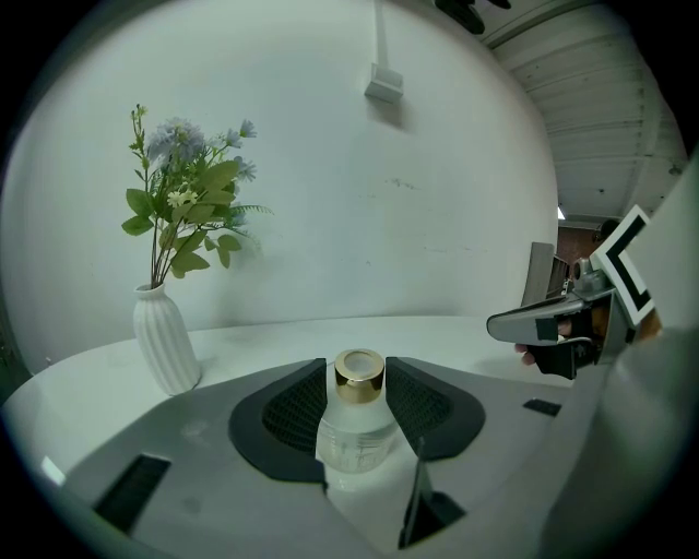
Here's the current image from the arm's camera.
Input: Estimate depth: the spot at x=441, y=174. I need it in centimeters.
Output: 35.9 centimeters
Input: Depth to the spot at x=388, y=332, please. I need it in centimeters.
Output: 30.5 centimeters
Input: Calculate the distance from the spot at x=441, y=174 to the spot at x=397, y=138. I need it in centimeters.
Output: 15.1 centimeters
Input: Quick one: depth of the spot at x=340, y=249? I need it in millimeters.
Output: 324 millimeters
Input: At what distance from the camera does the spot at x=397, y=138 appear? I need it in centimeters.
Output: 30.4 centimeters
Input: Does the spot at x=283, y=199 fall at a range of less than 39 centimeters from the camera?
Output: yes
